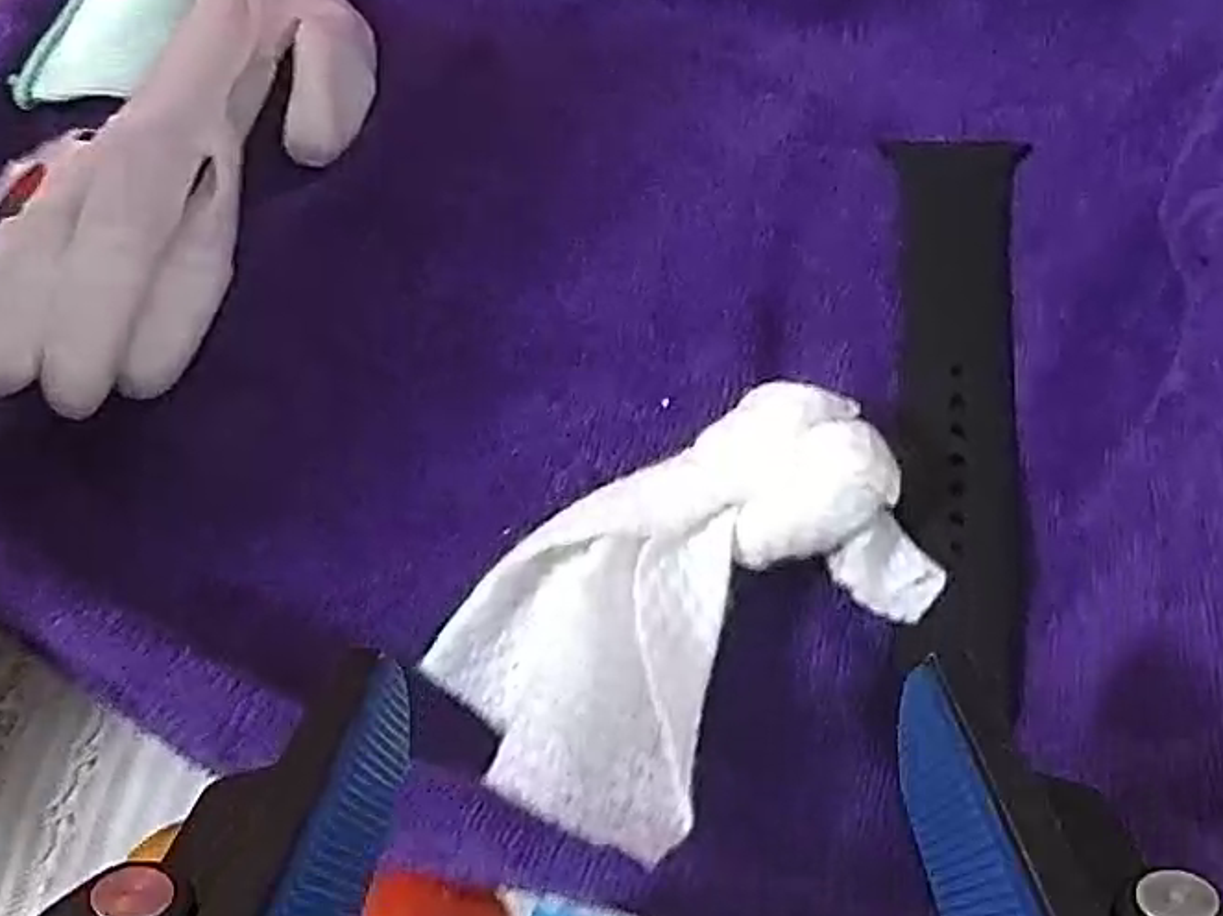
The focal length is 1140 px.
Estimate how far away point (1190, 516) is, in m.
0.158
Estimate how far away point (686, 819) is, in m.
0.148
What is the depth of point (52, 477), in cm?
22.9
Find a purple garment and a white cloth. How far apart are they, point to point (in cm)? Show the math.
Purple garment: at (614, 202), depth ~ 24.7 cm
White cloth: at (584, 650), depth ~ 17.2 cm
Offset across the image ~ 8.1 cm
Depth offset = 24.7 - 17.2 = 7.5 cm
Straight-line distance = sqrt(offset across the image**2 + depth offset**2) = sqrt(8.1**2 + 7.5**2) = 11.0 cm
